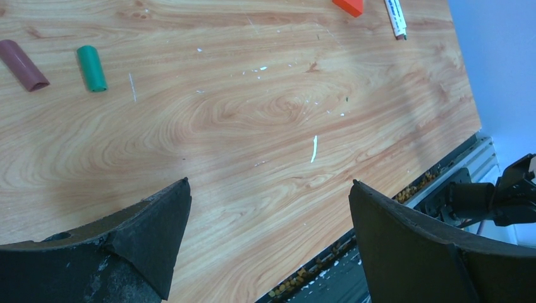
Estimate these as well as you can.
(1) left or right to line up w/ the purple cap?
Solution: Left.
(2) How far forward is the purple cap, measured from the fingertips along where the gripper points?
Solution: 7.1 centimetres.
